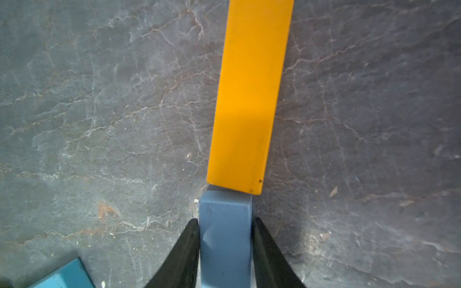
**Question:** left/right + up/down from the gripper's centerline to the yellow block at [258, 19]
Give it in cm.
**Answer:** right 1.4 centimetres, up 10.1 centimetres

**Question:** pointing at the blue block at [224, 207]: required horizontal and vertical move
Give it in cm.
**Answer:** left 0.2 centimetres, up 2.0 centimetres

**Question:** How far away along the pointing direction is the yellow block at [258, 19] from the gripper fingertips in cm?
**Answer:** approximately 2.6 centimetres

